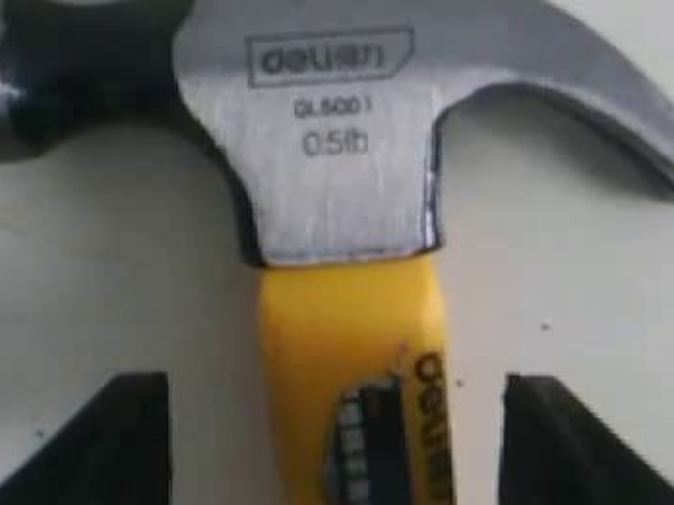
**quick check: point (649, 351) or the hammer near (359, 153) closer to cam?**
Of point (649, 351) and the hammer near (359, 153), the shallower in depth is the hammer near (359, 153).

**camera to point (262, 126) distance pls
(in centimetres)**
The camera sees point (262, 126) at a depth of 11 cm.

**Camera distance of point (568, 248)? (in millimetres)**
Looking through the camera, point (568, 248) is about 142 mm away.

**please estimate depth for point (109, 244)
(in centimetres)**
Seen from the camera, point (109, 244) lies at a depth of 14 cm.

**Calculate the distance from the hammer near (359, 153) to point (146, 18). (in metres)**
The distance from the hammer near (359, 153) to point (146, 18) is 0.03 m.

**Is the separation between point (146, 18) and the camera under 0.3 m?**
Yes

